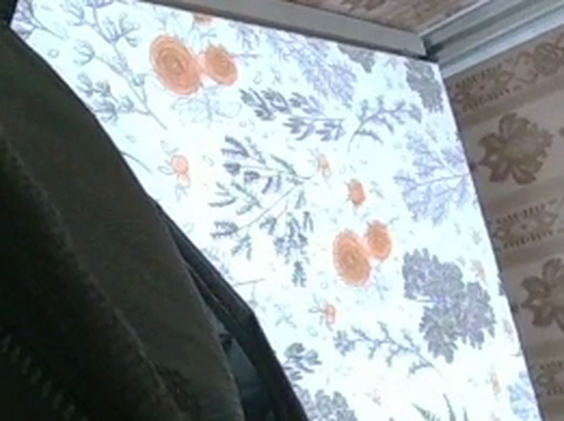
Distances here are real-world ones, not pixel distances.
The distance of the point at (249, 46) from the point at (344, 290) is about 7 in.
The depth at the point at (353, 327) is 22 in.
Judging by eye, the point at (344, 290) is 22 in from the camera.
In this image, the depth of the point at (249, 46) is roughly 23 in.
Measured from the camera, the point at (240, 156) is 21 in away.
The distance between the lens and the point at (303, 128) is 23 in.
